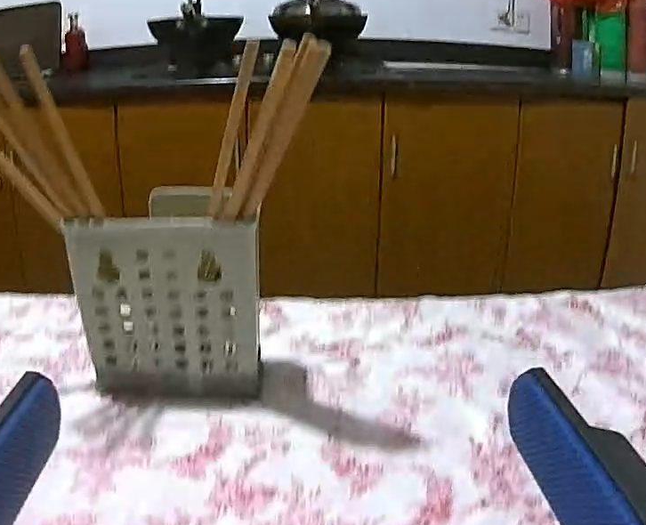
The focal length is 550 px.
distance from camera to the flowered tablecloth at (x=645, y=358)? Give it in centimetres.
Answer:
about 44.2 centimetres
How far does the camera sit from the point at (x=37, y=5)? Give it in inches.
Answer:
about 68.2 inches
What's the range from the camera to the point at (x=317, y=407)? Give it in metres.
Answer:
about 0.392 metres
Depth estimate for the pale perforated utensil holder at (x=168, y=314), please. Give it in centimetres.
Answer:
about 36.3 centimetres
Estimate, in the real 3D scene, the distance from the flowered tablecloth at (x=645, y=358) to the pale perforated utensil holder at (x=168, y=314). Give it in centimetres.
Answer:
about 41.8 centimetres
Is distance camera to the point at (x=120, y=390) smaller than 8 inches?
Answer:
no
